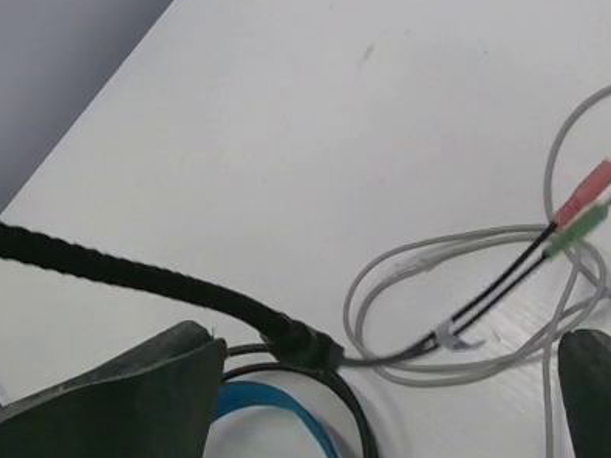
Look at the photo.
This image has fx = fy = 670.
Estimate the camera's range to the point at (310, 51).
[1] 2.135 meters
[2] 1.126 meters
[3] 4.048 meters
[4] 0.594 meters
4
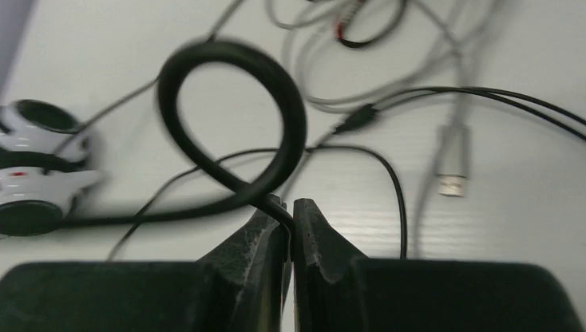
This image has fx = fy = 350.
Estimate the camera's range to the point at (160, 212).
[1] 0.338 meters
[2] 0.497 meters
1
